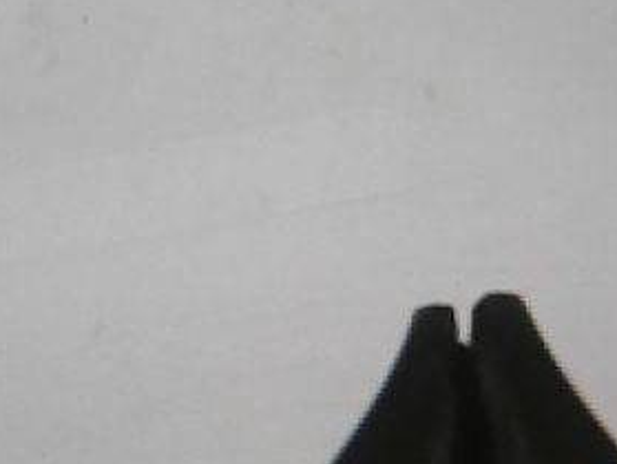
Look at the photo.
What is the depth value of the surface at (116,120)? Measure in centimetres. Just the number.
35.5
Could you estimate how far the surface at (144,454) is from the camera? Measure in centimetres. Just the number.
31.2
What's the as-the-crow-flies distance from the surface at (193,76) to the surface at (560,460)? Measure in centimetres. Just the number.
28.5
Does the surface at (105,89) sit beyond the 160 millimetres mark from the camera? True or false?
True.
